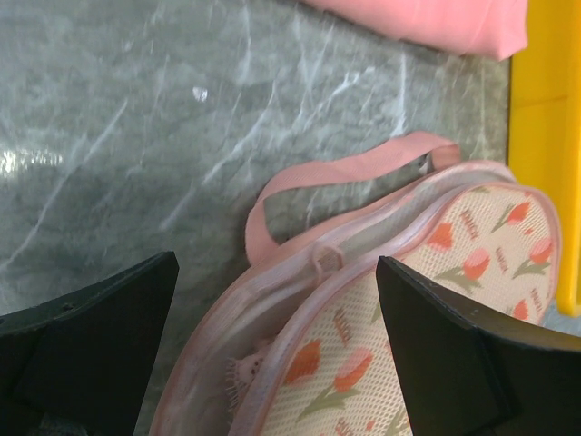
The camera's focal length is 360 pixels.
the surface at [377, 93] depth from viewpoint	23.5 centimetres
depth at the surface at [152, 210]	16.0 centimetres
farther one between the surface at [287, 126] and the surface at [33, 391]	the surface at [287, 126]
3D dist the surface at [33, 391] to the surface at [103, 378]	2.6 centimetres
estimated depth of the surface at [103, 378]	9.4 centimetres
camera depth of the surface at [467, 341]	7.4 centimetres
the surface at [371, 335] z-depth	17.6 centimetres
